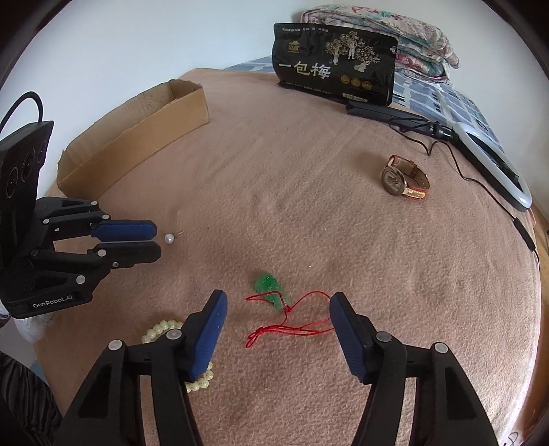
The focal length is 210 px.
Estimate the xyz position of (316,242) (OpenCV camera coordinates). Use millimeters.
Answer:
(33, 4, 172)

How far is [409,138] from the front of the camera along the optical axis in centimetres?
25.8

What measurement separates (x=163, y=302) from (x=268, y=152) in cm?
19.6

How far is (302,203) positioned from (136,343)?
19.4 cm

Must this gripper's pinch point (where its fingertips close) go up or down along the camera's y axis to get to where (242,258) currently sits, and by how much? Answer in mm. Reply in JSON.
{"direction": "up", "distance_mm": 20}

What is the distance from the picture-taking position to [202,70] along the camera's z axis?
460 millimetres

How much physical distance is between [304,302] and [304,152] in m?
0.173

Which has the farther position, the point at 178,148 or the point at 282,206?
the point at 178,148

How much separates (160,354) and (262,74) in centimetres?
57.2

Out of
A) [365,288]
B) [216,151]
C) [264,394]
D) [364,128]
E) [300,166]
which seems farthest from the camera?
[364,128]

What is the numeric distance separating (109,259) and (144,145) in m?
0.201

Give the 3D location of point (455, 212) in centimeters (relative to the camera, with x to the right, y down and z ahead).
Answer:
(21.5, -3.0, 18.5)

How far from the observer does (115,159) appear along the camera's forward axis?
0.686ft

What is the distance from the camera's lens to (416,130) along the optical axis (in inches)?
10.67

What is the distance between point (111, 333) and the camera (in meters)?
0.132

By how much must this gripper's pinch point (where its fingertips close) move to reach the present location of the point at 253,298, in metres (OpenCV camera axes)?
(-0.018, 0.008, 0.021)

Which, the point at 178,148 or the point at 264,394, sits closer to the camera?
the point at 264,394

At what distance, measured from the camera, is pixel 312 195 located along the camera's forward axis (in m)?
0.200

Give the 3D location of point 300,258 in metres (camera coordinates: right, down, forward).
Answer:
(0.019, 0.016, 0.166)

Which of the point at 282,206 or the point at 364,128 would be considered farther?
the point at 364,128

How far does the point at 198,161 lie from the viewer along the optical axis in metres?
0.237

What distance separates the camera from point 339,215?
7.32 inches

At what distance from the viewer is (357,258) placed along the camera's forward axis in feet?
0.534

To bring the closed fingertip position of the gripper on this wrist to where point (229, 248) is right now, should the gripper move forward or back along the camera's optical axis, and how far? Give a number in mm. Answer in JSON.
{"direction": "forward", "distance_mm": 43}

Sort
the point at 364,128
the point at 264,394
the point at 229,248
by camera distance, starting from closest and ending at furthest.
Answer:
1. the point at 264,394
2. the point at 229,248
3. the point at 364,128

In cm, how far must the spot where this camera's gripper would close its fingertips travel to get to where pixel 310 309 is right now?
3.1

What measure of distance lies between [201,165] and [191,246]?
11.2 cm
